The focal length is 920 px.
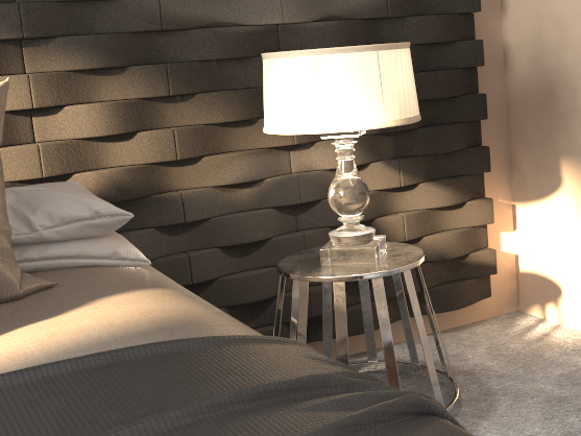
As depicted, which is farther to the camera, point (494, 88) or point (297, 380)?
point (494, 88)

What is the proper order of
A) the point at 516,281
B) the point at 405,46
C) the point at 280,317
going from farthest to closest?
the point at 516,281, the point at 280,317, the point at 405,46

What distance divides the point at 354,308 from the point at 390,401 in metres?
1.98

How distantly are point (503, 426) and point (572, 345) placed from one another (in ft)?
2.35

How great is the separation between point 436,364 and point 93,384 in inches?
76.3

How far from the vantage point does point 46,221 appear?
2.33m

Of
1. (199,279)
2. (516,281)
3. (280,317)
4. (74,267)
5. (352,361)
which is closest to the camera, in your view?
(74,267)

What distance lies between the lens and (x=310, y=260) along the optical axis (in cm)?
281

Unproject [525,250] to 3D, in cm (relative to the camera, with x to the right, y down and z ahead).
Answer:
(93, 13, 355)

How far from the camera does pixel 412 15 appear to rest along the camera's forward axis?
10.5ft

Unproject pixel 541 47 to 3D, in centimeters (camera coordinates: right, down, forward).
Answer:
(92, -62, 326)

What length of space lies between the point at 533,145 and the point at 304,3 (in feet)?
3.42

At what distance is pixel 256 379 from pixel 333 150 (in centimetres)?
180

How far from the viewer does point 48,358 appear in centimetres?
161

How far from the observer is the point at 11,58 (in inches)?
107

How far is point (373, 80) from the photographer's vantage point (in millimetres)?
2480

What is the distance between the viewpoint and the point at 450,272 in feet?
11.3

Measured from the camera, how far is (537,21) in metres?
3.26

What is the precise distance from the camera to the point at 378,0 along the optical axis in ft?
10.3

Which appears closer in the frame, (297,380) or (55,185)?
(297,380)

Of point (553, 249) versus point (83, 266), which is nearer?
point (83, 266)

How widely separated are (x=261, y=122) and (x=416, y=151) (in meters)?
0.61

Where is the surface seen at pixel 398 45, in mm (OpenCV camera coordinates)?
(302, -481, 2529)
